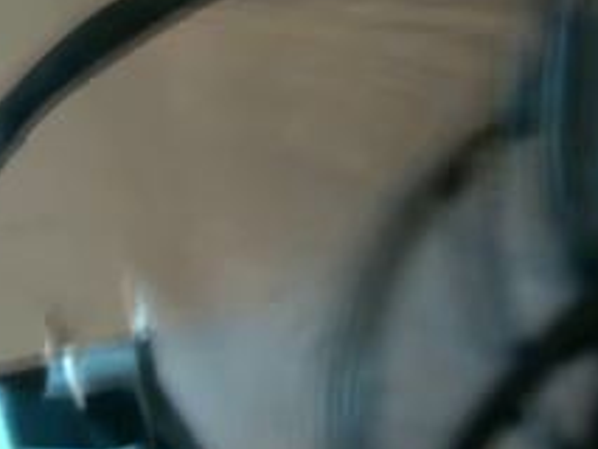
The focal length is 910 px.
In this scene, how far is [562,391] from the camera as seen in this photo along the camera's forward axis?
299mm

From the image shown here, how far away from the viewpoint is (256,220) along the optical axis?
1.722 ft

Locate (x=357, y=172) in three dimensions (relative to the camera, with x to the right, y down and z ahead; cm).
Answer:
(2.2, -2.2, 39.0)

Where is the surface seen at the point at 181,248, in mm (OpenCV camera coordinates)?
(-92, 18, 710)

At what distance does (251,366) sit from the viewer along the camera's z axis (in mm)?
612

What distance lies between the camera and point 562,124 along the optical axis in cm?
26.6

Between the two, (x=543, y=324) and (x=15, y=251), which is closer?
(x=543, y=324)

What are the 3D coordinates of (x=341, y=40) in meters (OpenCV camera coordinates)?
(0.015, -0.073, 0.371)

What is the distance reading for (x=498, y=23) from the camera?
280 mm

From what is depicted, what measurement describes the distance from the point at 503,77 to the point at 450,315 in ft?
0.33

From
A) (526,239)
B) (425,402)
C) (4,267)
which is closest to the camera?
(526,239)

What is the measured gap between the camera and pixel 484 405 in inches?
13.60

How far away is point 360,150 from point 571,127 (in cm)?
12.7

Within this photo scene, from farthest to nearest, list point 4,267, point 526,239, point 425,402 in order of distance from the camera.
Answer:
point 4,267 > point 425,402 > point 526,239

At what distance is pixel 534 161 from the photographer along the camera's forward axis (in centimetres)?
28.1

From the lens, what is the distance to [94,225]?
3.194 ft

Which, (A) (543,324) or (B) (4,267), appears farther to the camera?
(B) (4,267)

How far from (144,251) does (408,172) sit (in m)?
0.54

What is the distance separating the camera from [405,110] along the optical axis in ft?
1.12

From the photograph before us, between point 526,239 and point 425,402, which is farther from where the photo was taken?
point 425,402

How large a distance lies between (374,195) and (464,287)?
6.2 centimetres

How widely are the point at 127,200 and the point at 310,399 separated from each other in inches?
16.09

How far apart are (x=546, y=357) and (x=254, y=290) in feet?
0.92
